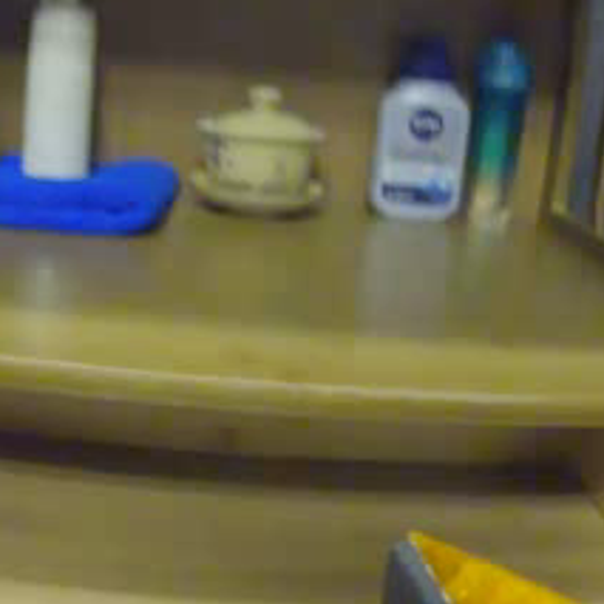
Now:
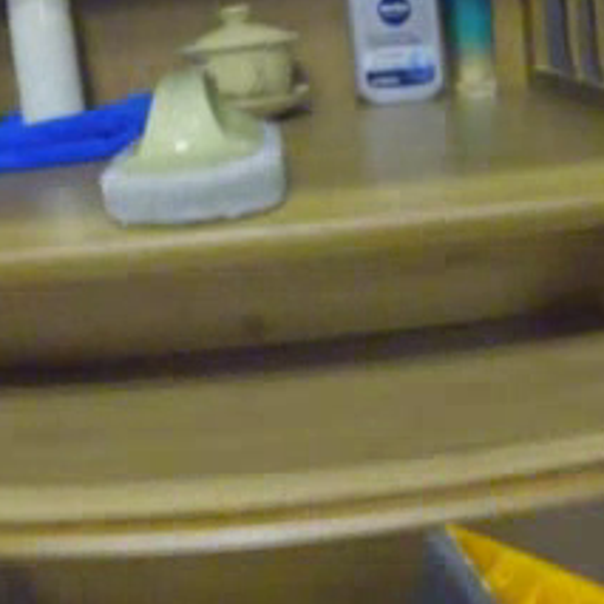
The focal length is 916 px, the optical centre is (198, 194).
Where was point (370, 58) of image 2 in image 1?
[390, 169]
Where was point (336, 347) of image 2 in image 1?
[298, 465]
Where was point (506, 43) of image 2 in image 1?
[525, 176]
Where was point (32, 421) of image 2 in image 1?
out of view
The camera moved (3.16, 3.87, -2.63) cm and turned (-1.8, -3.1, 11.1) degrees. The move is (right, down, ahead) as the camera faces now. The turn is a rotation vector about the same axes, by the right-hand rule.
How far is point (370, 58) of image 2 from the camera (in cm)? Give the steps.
Match in image 1: (390, 169)
Lens distortion: too large to triangulate
Depth by eye ~ 62.5 cm
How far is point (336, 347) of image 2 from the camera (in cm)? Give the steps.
Match in image 1: (298, 465)
Lens distortion: too large to triangulate
Depth by eye ~ 48.8 cm
